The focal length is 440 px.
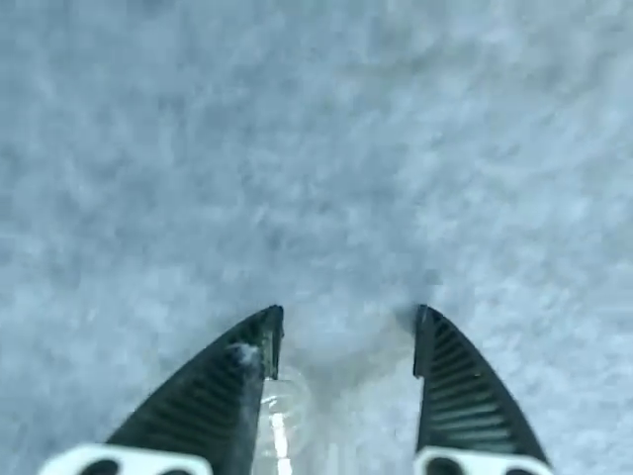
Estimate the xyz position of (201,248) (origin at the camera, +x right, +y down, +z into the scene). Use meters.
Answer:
(-0.033, 0.003, 0.116)

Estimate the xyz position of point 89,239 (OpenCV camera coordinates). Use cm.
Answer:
(-6.2, 0.0, 11.6)

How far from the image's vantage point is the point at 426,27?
0.298ft

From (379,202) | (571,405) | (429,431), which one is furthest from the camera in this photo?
(571,405)

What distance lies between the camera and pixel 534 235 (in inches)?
4.28

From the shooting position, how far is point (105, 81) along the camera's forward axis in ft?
0.32

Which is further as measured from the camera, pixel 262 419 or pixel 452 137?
pixel 262 419

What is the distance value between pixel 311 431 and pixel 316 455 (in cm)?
1.1

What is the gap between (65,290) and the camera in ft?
0.41

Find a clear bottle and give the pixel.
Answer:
(282,421)

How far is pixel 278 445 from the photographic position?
0.15 m

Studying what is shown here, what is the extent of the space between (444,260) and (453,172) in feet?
0.08

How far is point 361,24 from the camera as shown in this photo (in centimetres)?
9.1

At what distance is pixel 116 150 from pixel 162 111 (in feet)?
0.05

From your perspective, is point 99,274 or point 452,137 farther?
point 99,274

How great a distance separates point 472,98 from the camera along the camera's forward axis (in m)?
0.10

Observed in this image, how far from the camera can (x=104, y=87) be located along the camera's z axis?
99 millimetres

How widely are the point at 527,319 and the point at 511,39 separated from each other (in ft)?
0.23
